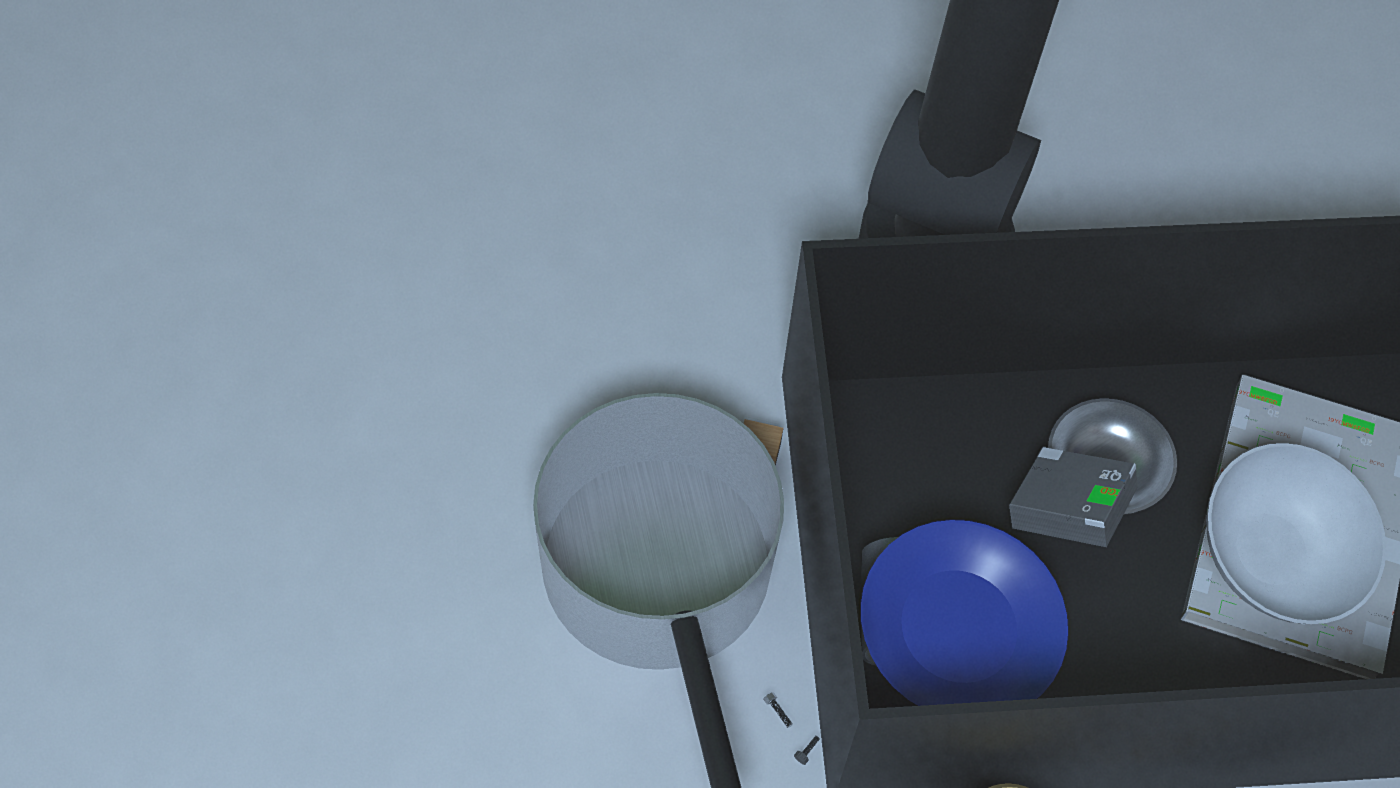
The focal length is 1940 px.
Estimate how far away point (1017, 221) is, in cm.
183.2
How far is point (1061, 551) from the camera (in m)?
1.664
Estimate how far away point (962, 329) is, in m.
1.675
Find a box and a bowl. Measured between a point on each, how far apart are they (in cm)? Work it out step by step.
Box: at (1074, 496), depth ≈ 160.1 cm
Bowl: at (1121, 442), depth ≈ 171.2 cm
Offset across the image ≈ 7.6 cm
Depth offset = 171.2 - 160.1 = 11.1 cm
Straight-line distance = √(offset across the image² + depth offset²) = √(7.6² + 11.1²) = 13.5 cm
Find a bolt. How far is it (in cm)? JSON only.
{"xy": [777, 708], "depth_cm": 158.1}
